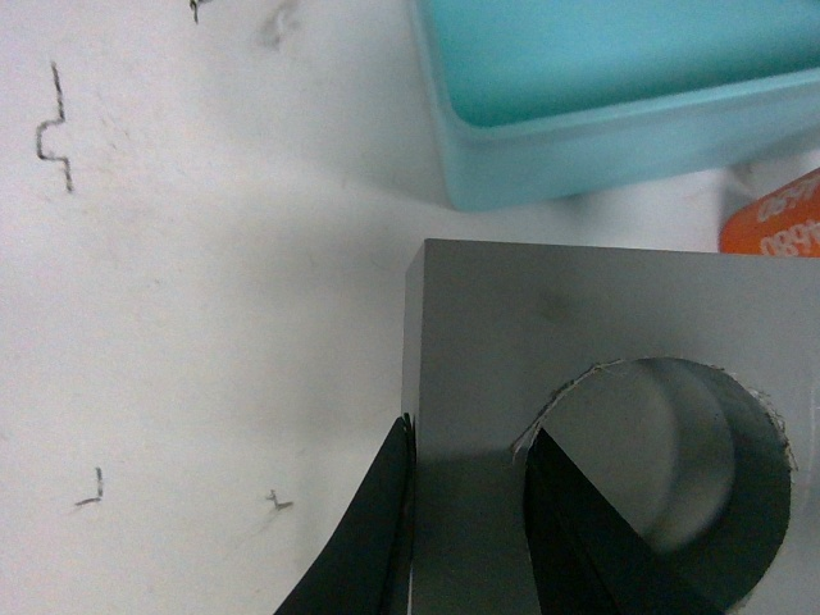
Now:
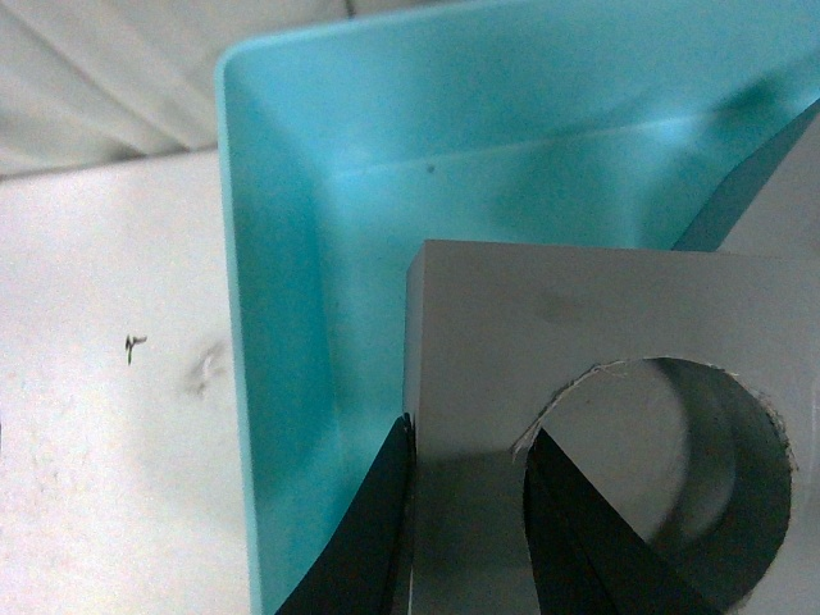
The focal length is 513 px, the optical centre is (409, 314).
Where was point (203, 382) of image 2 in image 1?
[277, 36]
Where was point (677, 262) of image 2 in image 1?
moved
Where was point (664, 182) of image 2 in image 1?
out of view
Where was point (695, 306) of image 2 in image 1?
moved
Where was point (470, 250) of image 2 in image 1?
moved
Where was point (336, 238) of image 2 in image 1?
out of view
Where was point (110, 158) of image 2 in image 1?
out of view
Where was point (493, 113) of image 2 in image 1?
out of view
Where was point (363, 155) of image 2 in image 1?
out of view
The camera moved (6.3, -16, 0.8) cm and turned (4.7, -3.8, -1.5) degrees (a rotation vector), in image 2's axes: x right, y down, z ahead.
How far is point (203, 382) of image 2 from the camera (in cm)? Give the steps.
Same point in image 1: (277, 36)
Lens distortion: small
Without the rotation = (277, 36) rotated by (-4.7, 3.8, 1.5) degrees = (324, 89)
Shift in y = 89 - 382 = -293 px
Pixels from centre = 89 - 314 = -225 px
Depth = (focal length * move down - pixels from centre * move ahead) / shift = (513 * (-16) - (-225) * 0.8) / (-293) = (-8208 - (-180)) / (-293) = -8028 / (-293) = 27.4 cm
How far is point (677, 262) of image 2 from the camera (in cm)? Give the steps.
Same point in image 1: it moved, so can't triangulate
Depth ~ 8.9 cm
